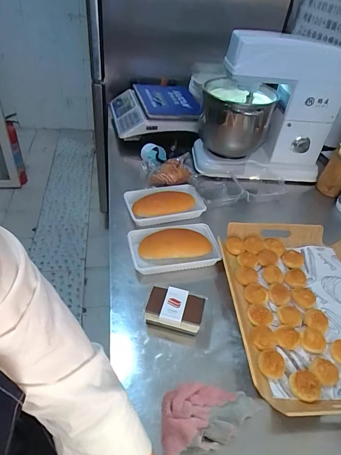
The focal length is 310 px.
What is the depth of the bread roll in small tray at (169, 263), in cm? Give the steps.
Edge pixels: (130, 256), (218, 243)
Actual span ≈ 20.6 cm
Span in the image = sqrt((218 - 130)^2 + (256 - 243)^2) = 89 px
Distance = focal length * actual span / span in the image = 310 * 20.6 / 89 = 71.8 cm
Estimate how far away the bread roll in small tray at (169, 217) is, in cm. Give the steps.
Edge pixels: (128, 210), (202, 200)
Actual span ≈ 20.4 cm
Span in the image = sqrt((202 - 128)^2 + (210 - 200)^2) = 75 px
Distance = focal length * actual span / span in the image = 310 * 20.4 / 75 = 84.3 cm
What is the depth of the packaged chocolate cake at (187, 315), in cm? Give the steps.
Edge pixels: (147, 302), (202, 316)
Actual span ≈ 11.2 cm
Span in the image = sqrt((202 - 147)^2 + (316 - 302)^2) = 57 px
Distance = focal length * actual span / span in the image = 310 * 11.2 / 57 = 60.9 cm
